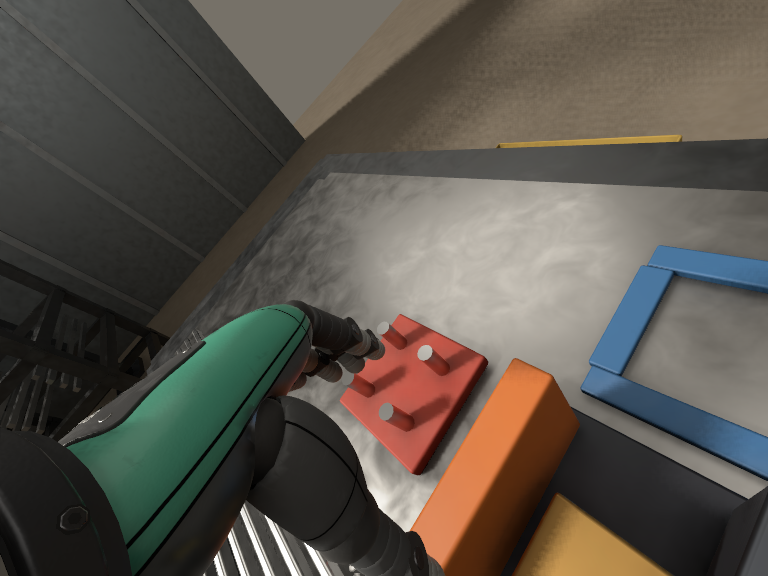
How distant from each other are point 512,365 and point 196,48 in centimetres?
416.3

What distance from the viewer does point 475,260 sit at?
0.521 meters

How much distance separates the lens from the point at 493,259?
50.3 centimetres

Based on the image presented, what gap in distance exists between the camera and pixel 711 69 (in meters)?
1.417

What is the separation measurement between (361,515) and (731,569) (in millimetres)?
180

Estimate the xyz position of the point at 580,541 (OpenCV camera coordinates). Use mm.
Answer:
(126, 162, 214)

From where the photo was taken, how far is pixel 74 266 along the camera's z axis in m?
3.044

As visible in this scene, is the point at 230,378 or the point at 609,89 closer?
the point at 230,378

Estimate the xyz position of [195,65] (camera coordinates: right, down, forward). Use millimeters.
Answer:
(-1783, -2105, 3161)

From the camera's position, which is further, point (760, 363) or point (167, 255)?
point (167, 255)

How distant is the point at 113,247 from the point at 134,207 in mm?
428

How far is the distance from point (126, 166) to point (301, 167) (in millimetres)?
1580

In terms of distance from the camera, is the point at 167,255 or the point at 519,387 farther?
the point at 167,255

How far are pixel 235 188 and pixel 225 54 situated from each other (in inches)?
50.13

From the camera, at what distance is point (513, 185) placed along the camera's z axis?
0.565m

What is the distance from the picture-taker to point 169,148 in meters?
3.212

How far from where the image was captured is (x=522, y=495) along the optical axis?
248 millimetres

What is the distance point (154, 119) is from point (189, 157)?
0.400m

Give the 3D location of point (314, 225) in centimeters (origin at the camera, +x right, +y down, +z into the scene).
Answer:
(-18.6, -16.7, 89.2)

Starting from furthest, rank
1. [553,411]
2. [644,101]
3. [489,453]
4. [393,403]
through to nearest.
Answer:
[644,101]
[393,403]
[553,411]
[489,453]

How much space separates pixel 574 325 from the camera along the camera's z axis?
0.387 m

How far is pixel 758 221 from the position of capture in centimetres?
34.3

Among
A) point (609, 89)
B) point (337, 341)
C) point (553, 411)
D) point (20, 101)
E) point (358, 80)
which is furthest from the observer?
point (358, 80)
